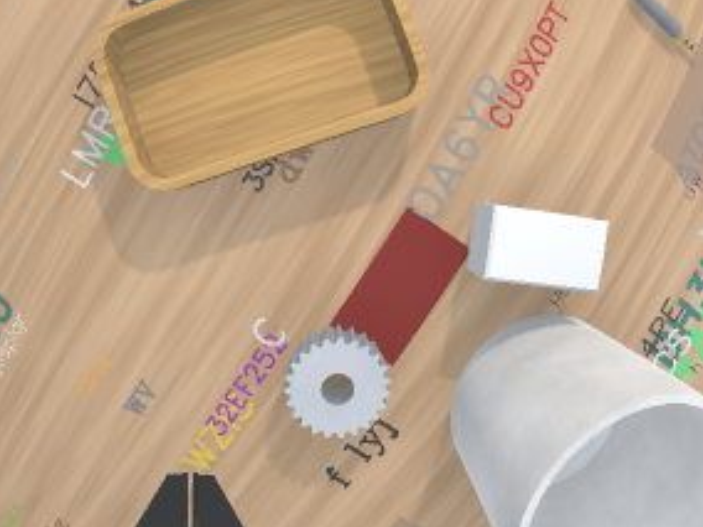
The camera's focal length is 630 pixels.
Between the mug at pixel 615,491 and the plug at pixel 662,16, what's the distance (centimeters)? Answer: roughly 21.6 centimeters
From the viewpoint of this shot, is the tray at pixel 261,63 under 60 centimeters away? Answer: Yes
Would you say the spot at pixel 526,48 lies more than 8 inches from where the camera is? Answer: Yes
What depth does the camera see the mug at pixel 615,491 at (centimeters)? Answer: That's 26.4 centimeters.
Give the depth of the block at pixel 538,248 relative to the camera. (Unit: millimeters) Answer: Estimated at 250 millimeters.
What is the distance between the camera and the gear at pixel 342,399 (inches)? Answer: I'd say 10.7 inches.
